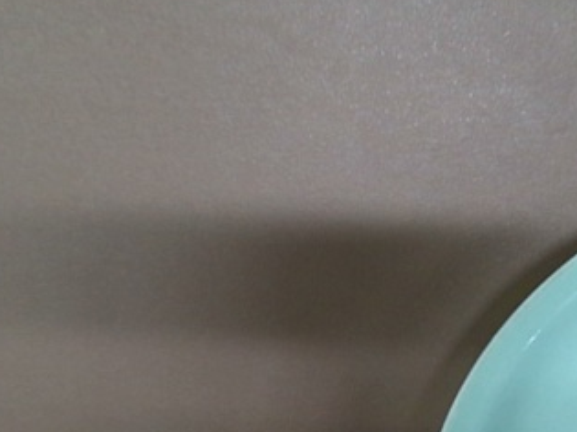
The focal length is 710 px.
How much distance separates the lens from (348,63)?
0.177 metres

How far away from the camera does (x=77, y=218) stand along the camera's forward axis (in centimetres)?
18.9

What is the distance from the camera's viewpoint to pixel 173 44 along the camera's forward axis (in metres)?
0.183

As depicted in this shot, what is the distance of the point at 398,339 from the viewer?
17.9 centimetres

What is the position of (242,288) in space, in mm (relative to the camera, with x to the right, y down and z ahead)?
(-11, 19, 184)

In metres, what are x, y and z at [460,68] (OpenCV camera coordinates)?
(0.042, -0.035, 0.173)

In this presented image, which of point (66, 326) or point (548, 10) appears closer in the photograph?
point (548, 10)

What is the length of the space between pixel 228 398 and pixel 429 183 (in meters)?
0.076

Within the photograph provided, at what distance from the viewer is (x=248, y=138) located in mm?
181

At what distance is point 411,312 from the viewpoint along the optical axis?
7.00 inches

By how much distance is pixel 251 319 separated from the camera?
0.184m

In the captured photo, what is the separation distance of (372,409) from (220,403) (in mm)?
40

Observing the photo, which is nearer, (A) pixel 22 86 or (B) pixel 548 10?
(B) pixel 548 10

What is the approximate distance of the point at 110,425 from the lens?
0.627 feet

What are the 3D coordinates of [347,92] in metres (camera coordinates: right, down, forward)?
(0.015, -0.030, 0.177)

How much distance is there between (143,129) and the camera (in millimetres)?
185

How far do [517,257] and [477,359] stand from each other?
2.8cm

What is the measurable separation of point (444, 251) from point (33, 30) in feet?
0.372

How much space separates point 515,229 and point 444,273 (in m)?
0.021

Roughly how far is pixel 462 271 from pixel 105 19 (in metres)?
0.106
